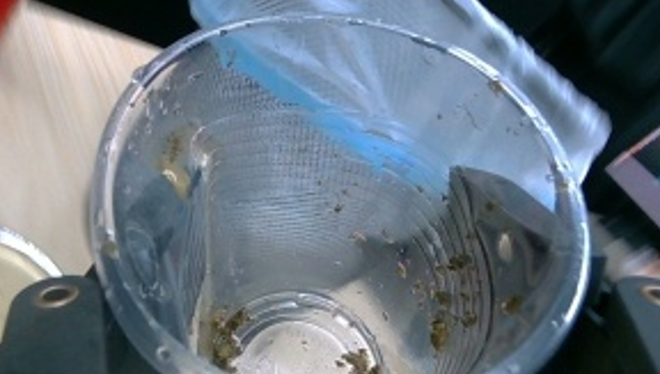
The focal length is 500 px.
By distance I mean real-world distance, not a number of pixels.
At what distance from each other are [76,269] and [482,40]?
276mm

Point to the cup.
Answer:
[312, 180]

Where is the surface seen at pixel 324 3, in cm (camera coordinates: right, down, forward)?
(-0.3, -7.8, 20.9)

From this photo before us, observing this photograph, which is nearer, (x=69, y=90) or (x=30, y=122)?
(x=30, y=122)

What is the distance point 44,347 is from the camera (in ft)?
0.189

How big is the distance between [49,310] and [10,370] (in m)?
0.012

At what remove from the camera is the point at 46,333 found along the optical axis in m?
0.060

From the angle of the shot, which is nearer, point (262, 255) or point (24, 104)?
point (262, 255)

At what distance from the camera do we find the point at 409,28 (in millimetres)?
205

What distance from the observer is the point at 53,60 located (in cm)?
43.8

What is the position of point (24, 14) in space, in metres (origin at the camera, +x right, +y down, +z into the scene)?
(-0.297, -0.167, 0.449)

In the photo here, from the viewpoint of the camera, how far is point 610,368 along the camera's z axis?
74 mm

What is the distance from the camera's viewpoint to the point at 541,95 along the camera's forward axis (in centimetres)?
22.0

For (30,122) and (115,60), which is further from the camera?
(115,60)

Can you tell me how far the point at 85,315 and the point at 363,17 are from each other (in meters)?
0.175

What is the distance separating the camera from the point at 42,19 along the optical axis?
1.534 feet

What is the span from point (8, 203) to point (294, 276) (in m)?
0.243

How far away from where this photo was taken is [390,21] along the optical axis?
0.206 metres
